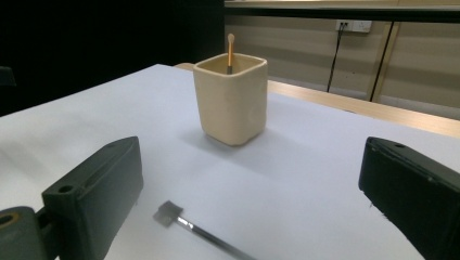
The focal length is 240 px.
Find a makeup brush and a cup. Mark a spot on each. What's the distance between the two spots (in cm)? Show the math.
Makeup brush: at (230, 41), depth: about 35.0 cm
Cup: at (230, 94), depth: about 29.2 cm
Difference in the image plane: about 8.8 cm
Depth difference = 35.0 - 29.2 = 5.8 cm
Straight-line distance = sqrt(difference in the image plane^2 + depth difference^2) = sqrt(8.8^2 + 5.8^2) = 10.5 cm
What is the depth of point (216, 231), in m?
0.233
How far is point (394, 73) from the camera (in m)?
1.281
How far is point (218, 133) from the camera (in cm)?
34.2
